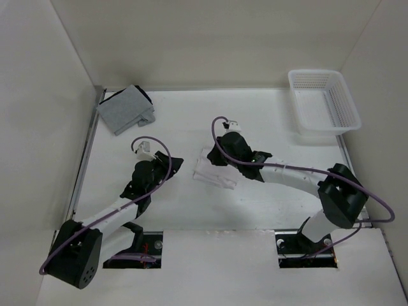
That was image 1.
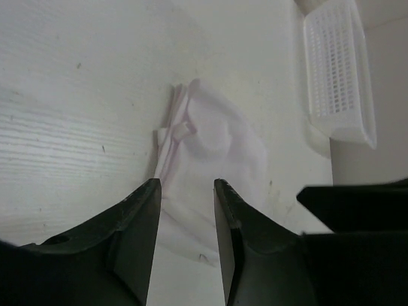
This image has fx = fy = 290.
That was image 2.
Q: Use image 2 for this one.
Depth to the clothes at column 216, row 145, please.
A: 312 millimeters
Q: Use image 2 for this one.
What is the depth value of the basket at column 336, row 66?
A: 621 millimeters
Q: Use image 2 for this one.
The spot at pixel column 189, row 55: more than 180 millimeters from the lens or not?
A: yes
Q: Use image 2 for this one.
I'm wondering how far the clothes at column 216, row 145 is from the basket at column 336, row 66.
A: 443 millimeters
